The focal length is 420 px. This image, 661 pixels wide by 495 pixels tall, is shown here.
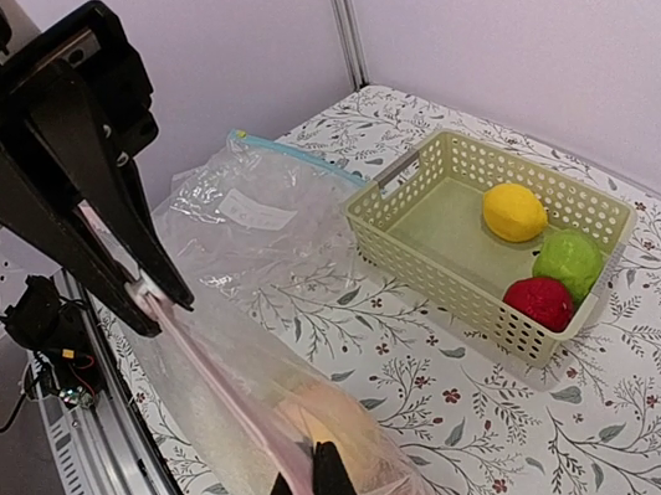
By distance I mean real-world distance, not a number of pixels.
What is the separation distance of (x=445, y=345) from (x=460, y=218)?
0.620ft

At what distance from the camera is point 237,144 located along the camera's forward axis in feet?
2.047

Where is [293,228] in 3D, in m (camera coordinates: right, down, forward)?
(-0.043, -0.022, 0.501)

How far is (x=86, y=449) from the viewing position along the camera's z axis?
1.379ft

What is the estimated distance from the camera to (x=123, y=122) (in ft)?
0.497

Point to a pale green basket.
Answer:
[405,237]

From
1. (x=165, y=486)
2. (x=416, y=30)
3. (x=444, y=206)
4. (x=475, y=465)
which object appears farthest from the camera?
(x=416, y=30)

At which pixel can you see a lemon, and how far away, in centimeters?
(515, 212), 46.9 centimeters

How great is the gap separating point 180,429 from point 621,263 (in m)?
0.559

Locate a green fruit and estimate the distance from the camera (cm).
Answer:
(569, 262), 38.9 cm

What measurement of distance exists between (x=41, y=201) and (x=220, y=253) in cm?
39.0

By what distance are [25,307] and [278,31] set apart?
0.653 metres

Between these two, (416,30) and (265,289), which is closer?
(265,289)

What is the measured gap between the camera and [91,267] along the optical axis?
0.108m

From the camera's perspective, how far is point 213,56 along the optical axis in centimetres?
68.3

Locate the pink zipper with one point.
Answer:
(219, 386)

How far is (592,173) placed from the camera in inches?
21.90

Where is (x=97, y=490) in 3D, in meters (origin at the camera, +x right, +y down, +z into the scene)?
(-0.264, 0.283, 0.381)

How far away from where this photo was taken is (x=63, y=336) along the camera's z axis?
47.5cm

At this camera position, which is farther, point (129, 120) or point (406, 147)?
point (406, 147)

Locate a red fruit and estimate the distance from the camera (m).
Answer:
[543, 303], 0.361 m

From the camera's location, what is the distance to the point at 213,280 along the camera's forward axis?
0.457 meters
